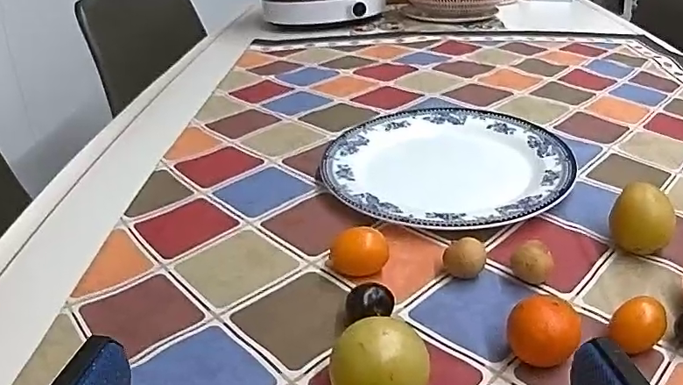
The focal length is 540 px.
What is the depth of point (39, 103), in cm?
114.3
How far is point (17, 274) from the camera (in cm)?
36.9
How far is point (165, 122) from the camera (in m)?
0.623
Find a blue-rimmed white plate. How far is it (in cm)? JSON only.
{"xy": [436, 167], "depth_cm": 46.8}
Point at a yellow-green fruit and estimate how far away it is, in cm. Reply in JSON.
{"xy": [378, 369], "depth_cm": 23.6}
